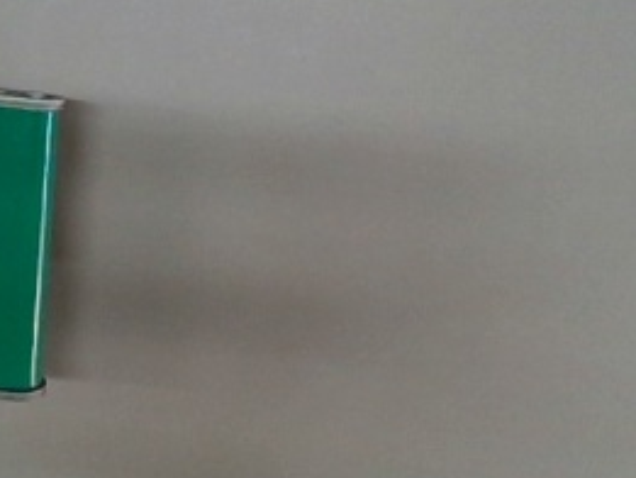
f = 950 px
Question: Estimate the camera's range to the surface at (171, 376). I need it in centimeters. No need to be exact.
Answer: About 56 cm.

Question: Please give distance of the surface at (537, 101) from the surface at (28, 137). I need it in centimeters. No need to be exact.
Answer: About 28 cm.

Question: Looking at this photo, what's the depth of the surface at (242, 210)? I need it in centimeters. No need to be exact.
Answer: About 54 cm.

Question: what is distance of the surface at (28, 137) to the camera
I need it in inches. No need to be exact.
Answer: About 18 in.

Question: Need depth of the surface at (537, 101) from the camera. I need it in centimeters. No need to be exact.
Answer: About 54 cm.

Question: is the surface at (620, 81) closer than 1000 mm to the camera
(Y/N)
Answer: Y.

